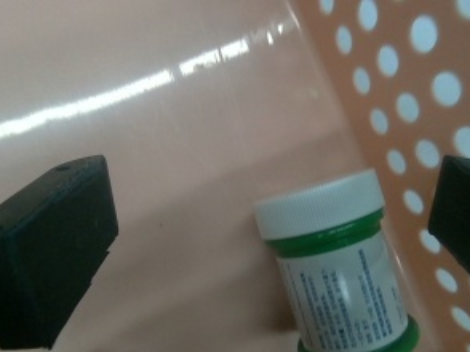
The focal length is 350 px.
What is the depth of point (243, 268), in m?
0.130
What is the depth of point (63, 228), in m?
0.067
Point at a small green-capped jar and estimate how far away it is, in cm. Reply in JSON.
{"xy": [318, 221], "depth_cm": 9.7}
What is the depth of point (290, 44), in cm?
13.6
